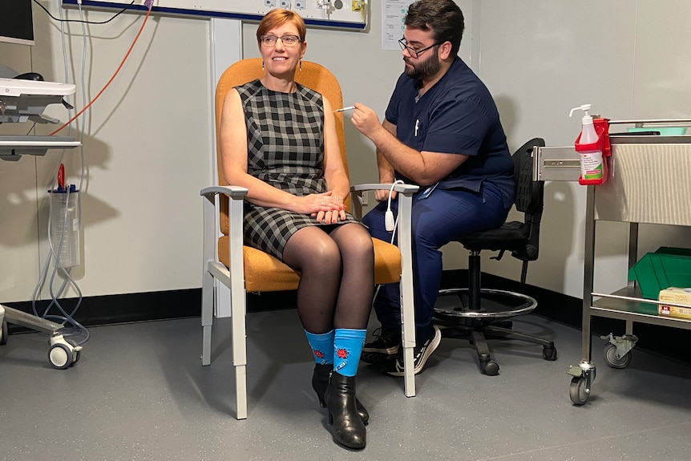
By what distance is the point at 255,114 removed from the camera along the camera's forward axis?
1.97m

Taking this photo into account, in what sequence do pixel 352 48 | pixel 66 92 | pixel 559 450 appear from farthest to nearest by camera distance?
pixel 352 48 > pixel 66 92 > pixel 559 450

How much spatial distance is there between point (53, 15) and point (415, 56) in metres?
1.43

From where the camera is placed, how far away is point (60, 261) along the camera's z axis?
257cm

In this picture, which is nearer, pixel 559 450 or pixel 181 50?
pixel 559 450

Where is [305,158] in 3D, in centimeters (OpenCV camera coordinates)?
(-12, -22, 201)

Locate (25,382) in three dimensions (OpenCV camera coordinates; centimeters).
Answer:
(-100, 47, 202)

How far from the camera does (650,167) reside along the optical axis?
1.69 metres

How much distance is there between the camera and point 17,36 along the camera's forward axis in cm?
219

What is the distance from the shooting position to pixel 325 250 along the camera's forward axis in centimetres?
166

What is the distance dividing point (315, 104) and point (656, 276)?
116 cm

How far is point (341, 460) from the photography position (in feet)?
4.91

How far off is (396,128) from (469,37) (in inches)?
41.5

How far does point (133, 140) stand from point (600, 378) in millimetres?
1992

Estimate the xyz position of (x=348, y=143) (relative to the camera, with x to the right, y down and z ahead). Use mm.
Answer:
(13, -408, 3045)

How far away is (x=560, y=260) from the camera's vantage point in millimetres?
2725

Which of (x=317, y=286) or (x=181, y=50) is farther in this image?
(x=181, y=50)

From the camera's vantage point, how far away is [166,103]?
8.93 feet

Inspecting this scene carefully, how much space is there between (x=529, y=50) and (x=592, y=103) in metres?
0.49

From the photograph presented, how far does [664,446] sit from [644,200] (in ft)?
2.05

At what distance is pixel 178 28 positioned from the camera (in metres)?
2.71

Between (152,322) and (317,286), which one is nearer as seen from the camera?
(317,286)

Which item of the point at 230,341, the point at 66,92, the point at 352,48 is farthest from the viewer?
the point at 352,48
